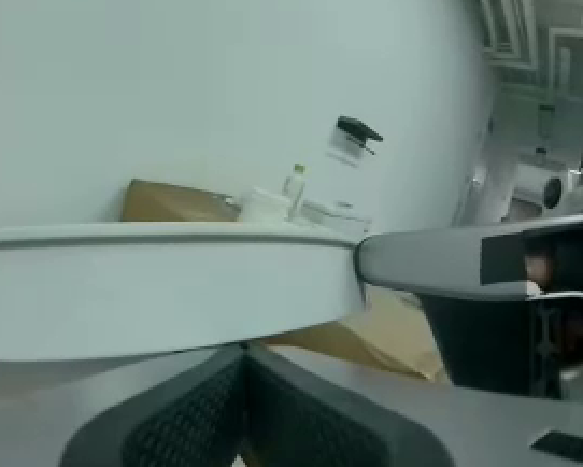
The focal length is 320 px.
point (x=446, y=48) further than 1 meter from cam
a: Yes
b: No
a
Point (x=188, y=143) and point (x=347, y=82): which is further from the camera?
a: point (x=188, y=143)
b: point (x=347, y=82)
b
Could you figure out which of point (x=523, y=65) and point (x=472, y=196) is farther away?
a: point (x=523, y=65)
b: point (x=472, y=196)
b
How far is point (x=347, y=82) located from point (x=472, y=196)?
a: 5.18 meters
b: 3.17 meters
b
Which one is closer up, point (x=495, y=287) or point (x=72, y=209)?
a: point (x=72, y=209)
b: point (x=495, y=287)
b
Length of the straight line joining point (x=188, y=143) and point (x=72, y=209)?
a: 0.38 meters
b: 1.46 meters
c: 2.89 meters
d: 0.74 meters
a
